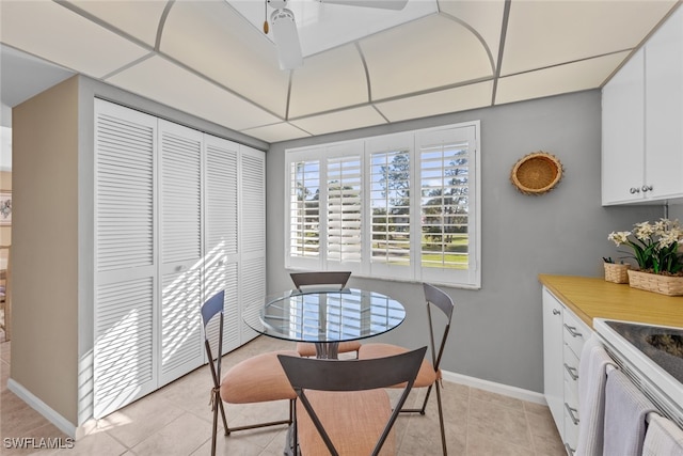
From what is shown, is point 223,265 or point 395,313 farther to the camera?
point 223,265

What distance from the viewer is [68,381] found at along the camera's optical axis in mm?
1838

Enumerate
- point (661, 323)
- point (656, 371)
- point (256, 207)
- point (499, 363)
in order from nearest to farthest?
point (656, 371), point (661, 323), point (499, 363), point (256, 207)

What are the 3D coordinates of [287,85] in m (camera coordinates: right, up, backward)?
(-0.43, 1.13, -2.11)

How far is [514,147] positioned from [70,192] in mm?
3362

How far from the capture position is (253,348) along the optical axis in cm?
309

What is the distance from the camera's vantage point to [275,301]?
214 centimetres

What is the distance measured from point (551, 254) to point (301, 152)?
8.78ft

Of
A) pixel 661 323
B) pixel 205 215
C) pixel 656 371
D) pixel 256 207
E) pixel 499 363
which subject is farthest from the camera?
pixel 256 207

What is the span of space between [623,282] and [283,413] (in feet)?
8.59

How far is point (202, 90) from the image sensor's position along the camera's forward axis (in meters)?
2.04

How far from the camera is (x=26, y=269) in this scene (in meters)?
2.13

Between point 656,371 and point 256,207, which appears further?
point 256,207

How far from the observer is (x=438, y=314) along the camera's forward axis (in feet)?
8.09

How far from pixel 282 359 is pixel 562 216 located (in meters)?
2.32

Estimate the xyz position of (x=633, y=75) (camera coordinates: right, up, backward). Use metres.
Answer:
(1.73, 0.90, -1.57)

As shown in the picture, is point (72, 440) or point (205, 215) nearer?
point (72, 440)

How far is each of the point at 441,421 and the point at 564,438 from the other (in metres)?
0.72

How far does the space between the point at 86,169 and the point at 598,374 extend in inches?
118

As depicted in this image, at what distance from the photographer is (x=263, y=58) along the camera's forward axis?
1793mm

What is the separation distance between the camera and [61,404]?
1.88 metres

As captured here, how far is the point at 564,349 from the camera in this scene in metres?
1.58

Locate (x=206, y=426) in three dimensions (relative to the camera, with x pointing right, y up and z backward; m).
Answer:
(-0.97, -1.42, -1.90)
